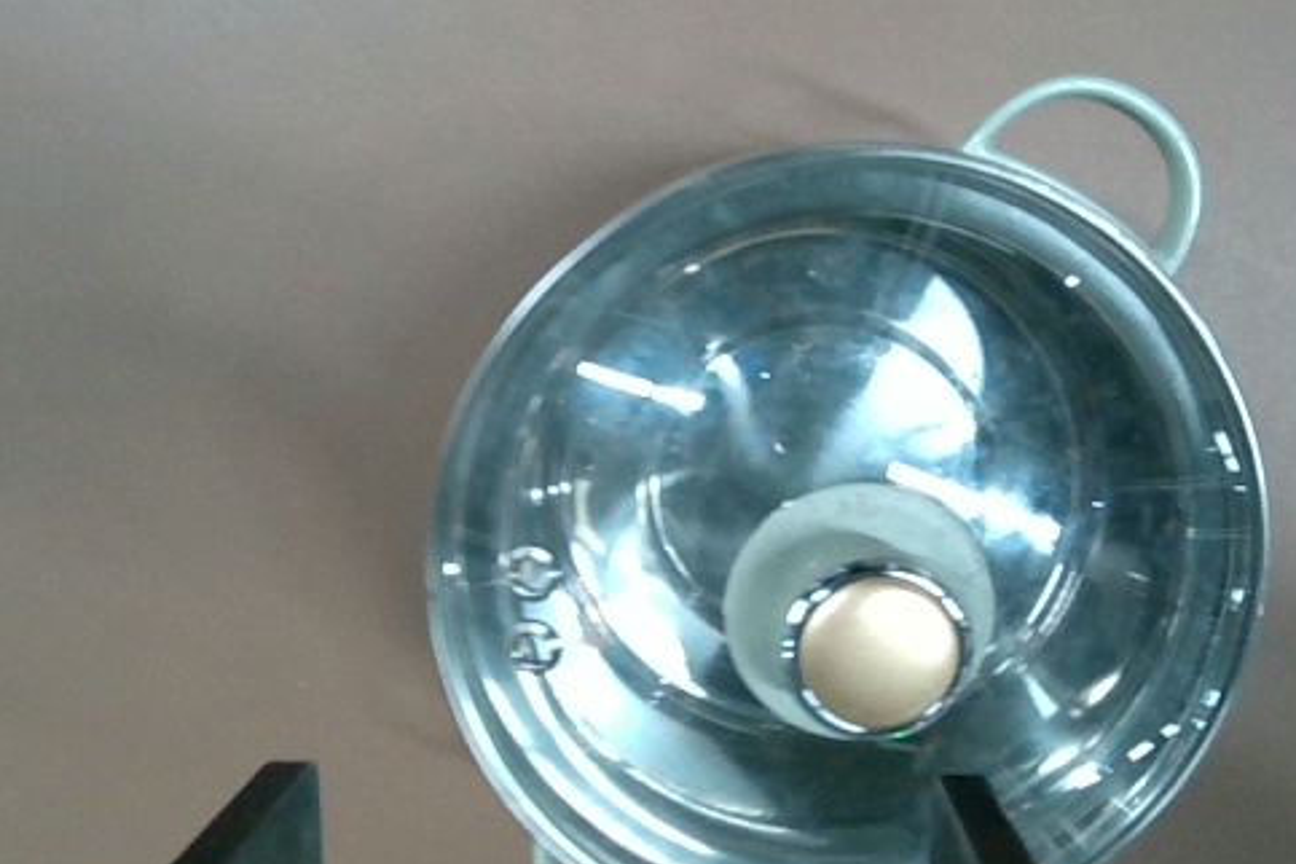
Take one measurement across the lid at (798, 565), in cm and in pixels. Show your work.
Real span ≈ 23.6 cm
Opposite edges: (459, 713), (1230, 378)
Span in the image = √((1230 − 459)² + (713 − 378)²) = 841 px
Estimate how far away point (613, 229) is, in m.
0.279
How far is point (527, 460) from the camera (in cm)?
30.1
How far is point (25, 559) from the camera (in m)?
0.443
